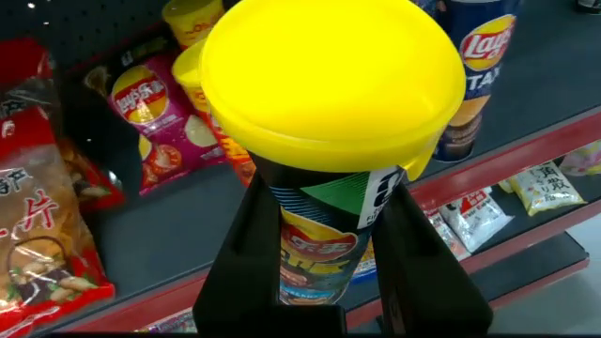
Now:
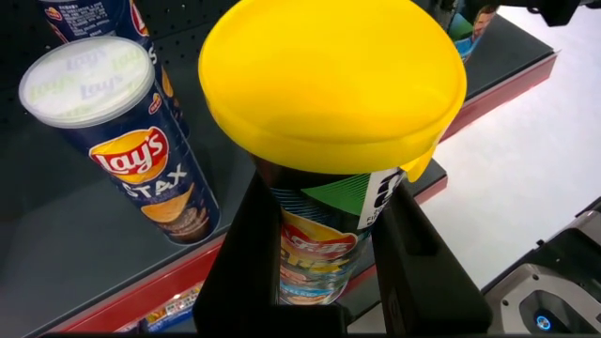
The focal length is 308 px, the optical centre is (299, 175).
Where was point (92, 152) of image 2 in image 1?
[478, 29]
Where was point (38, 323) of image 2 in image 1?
hidden
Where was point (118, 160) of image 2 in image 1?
[488, 39]
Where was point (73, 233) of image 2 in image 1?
hidden
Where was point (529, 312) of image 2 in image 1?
out of view
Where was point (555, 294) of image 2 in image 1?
out of view
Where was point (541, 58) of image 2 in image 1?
out of view
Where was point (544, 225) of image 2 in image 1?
out of view
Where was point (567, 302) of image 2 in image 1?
out of view
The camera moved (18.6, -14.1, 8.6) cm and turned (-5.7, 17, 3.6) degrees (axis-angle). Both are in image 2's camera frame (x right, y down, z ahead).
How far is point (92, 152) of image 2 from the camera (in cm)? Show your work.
Same point in image 1: (478, 29)
Lens distortion: small
Corrected for the turn = (478, 29) rotated by (5.7, -17, -3.6) degrees = (367, 1)
Disparity in x = 367 − 92 = 275 px
Pixels from centre = 367 − 299 = 68 px
Depth = (focal length × move right − pixels from centre × move ahead) / disparity = (308 × 18.6 − 68 × 8.6) / 275 = (5728.8 − 584.8) / 275 = 5144 / 275 = 18.7 cm
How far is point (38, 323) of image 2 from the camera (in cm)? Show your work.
Same point in image 1: hidden, so can't triangulate
Depth by eye ≈ 29.2 cm
